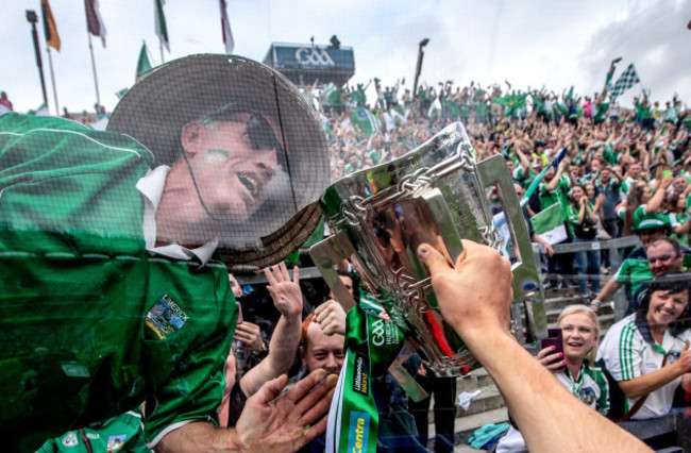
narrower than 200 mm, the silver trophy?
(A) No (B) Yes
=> (A)
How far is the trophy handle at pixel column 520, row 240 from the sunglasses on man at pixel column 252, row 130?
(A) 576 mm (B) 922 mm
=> (A)
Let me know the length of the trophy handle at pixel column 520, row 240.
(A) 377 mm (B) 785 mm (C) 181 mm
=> (A)
